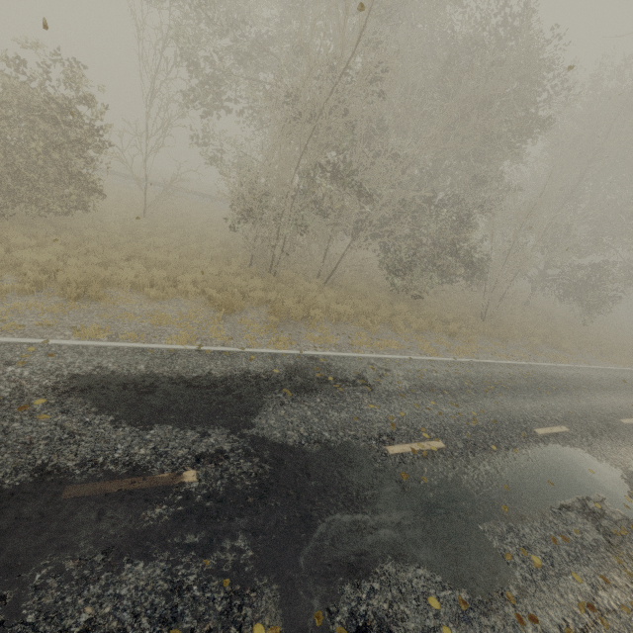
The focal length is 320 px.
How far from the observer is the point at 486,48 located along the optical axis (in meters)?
14.2

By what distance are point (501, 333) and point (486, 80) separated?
37.6 ft

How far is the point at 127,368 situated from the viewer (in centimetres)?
616

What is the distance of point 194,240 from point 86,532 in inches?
563

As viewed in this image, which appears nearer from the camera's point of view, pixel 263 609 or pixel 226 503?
pixel 263 609

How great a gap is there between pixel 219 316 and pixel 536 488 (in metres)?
8.61

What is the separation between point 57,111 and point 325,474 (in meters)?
12.8

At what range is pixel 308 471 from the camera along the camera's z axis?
5.10m

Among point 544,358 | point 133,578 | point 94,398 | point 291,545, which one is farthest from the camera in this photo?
point 544,358

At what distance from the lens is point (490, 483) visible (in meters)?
6.09

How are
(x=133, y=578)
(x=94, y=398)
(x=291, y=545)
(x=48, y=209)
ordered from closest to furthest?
1. (x=133, y=578)
2. (x=291, y=545)
3. (x=94, y=398)
4. (x=48, y=209)

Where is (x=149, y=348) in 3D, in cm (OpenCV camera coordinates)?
(-369, 71, 701)

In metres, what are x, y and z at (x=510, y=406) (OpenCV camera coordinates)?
(5.67, 2.64, 9.23)

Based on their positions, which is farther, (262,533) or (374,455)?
(374,455)

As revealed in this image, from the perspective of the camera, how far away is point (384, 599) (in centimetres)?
379

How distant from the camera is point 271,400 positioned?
6.46 m

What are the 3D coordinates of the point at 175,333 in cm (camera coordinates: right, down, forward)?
(-363, 45, 816)

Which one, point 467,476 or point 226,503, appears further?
point 467,476

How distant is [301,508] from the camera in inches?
177

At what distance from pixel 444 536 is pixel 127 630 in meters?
4.14

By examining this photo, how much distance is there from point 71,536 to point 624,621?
7.33 m

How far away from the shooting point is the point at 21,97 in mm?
10125

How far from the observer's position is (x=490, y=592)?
424 centimetres
